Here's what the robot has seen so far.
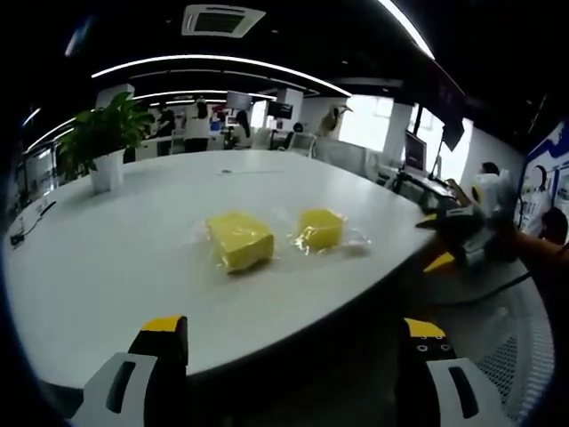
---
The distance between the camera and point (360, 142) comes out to 189.8 inches.
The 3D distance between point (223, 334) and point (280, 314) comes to 2.5 inches.
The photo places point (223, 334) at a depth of 6.1 inches.
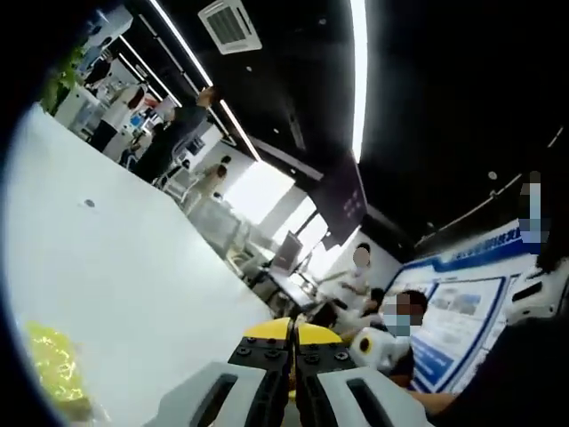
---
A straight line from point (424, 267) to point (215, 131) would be 273.7 inches long.
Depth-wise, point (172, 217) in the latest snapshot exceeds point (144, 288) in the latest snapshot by 19.7 inches.
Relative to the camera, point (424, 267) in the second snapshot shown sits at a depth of 113.7 inches.
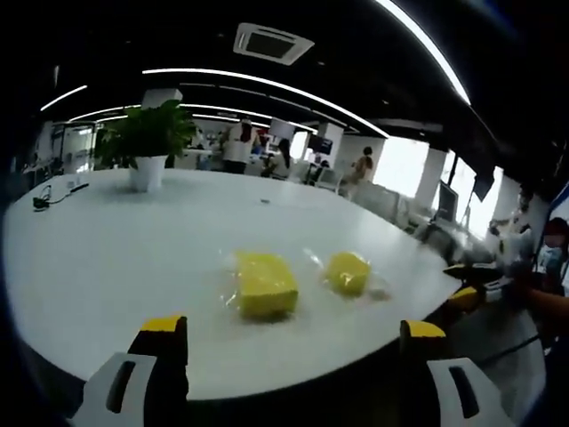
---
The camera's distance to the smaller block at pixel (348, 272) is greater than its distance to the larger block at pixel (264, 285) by 3.0 inches.
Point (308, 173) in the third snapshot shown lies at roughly 144.2 inches from the camera.
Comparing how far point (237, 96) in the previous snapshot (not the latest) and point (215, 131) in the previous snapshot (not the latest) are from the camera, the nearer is point (237, 96) in the previous snapshot (not the latest).
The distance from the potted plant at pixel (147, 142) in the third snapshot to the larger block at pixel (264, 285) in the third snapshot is 22.9 inches.
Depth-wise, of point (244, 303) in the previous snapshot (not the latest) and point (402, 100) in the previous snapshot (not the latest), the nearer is point (244, 303) in the previous snapshot (not the latest).
